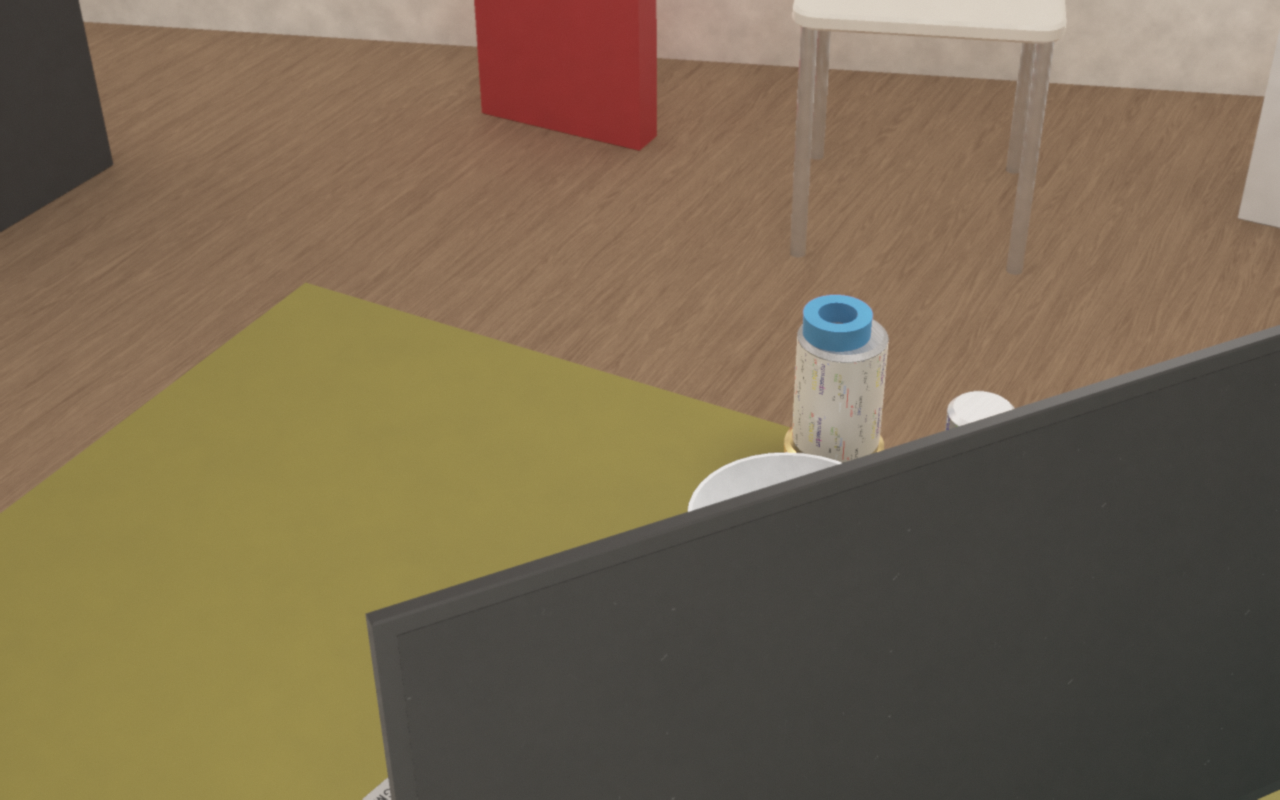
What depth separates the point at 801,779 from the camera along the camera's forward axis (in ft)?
2.63

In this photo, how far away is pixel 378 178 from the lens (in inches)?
129.04

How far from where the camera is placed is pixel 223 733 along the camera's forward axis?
1.23 m

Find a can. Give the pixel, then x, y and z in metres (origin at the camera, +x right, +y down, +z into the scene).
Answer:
(839,398), at (0.162, -0.001, 1.377)

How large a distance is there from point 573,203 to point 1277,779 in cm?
230.9

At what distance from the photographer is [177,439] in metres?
1.52

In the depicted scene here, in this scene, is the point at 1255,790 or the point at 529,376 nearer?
the point at 1255,790

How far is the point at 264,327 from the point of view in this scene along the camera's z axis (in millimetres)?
1666

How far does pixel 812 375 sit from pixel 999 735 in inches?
21.79

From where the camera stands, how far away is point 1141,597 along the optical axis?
2.785 feet

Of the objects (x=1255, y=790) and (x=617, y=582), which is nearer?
(x=617, y=582)

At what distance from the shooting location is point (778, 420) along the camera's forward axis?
8.595 feet

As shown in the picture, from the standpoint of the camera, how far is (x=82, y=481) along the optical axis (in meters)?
1.47

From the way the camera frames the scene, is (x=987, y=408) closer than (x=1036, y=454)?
No

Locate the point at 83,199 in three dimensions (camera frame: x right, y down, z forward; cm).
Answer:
(-105.5, -38.0, 322.0)

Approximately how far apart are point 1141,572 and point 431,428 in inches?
32.17

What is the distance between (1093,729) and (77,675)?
764 millimetres

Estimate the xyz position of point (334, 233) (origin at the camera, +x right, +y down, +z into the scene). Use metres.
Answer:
(-0.559, -0.305, 3.105)
